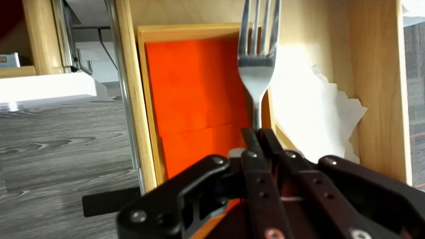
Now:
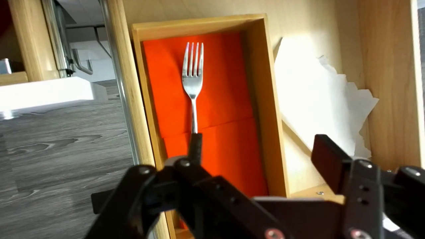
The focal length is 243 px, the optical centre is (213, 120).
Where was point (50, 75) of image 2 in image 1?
[56, 71]
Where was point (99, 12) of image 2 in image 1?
[105, 14]
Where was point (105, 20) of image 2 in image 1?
[111, 21]
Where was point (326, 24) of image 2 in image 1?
[319, 36]
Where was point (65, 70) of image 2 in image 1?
[70, 67]
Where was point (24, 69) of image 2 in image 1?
[33, 64]
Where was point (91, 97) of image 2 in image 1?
[95, 93]
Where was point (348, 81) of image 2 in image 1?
[339, 90]
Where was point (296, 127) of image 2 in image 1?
[289, 132]
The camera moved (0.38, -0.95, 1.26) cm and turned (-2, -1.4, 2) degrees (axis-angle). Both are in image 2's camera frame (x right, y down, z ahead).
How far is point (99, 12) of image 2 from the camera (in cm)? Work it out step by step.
Same point in image 1: (105, 14)
Lens distortion: small
Without the rotation = (105, 14) rotated by (2, 1.4, -2) degrees = (107, 9)
Shift in x = 107 - 99 = 8 px, too small to triangulate
Depth by eye ≈ 31.0 cm
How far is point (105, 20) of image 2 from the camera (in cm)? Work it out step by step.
Same point in image 1: (111, 21)
Lens distortion: small
Without the rotation = (111, 21) rotated by (2, 1.4, -2) degrees = (113, 16)
Shift in x = 113 - 105 = 8 px, too small to triangulate
Depth by eye ≈ 25.3 cm
